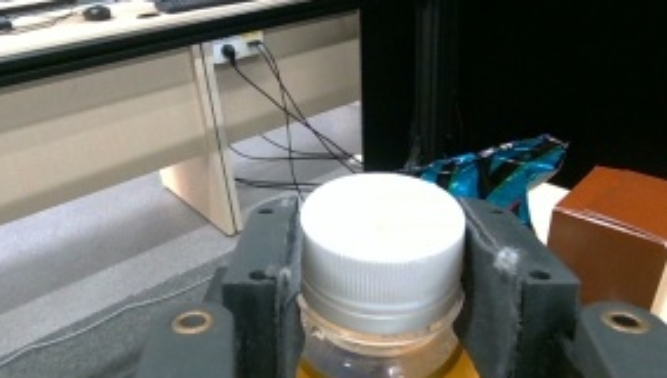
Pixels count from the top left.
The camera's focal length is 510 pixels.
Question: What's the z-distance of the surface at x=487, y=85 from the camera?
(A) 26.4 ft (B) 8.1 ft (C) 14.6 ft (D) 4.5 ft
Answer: D

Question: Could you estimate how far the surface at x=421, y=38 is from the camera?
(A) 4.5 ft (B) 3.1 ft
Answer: A

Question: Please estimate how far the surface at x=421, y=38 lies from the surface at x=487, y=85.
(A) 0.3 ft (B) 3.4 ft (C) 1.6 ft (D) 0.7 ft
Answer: D

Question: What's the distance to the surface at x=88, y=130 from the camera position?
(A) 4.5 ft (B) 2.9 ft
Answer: A

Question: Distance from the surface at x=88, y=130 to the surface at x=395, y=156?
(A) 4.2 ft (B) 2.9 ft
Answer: B

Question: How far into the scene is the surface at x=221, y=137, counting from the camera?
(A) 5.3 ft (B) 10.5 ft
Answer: A

